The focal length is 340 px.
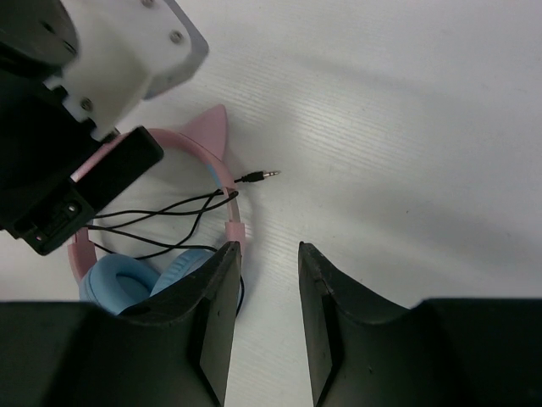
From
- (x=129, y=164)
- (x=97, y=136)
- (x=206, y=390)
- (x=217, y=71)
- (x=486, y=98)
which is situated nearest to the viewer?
(x=206, y=390)

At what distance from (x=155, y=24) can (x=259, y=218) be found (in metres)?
0.188

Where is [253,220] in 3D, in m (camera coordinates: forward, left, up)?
(0.305, 0.013, -0.016)

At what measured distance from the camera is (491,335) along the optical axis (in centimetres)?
3.1

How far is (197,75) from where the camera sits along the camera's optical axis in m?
0.309

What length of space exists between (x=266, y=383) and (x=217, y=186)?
7.54 inches

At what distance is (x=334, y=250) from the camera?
28.8 cm

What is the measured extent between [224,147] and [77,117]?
6.11 inches

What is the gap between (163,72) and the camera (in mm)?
153

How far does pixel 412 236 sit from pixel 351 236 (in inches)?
1.94

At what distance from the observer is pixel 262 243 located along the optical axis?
305mm

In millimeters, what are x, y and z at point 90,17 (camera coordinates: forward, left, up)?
(139, 75, 78)

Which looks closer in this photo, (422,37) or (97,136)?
(97,136)

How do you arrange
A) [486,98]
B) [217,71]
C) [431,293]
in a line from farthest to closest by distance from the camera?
[217,71]
[431,293]
[486,98]

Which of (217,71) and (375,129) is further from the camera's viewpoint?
(217,71)

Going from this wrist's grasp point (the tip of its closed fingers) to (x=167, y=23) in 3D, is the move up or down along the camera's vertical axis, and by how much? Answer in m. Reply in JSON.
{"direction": "up", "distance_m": 0.101}

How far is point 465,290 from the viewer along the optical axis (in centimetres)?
26.3

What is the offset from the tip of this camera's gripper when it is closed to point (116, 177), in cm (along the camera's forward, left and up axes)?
(4.2, 8.7, 3.5)

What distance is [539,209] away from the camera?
9.68 inches

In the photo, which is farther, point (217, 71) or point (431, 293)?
point (217, 71)

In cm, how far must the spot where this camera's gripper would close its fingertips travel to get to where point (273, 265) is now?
15.9

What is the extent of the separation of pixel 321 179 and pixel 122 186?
0.528 feet

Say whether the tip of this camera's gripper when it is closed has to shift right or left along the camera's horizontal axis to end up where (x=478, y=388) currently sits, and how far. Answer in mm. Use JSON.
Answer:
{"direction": "right", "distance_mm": 18}

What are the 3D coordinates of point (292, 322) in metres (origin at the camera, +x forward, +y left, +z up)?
(0.303, -0.022, -0.109)

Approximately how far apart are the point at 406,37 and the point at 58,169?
0.261 m

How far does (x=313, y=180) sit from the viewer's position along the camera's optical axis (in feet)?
0.946

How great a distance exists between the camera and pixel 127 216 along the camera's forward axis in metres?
0.341
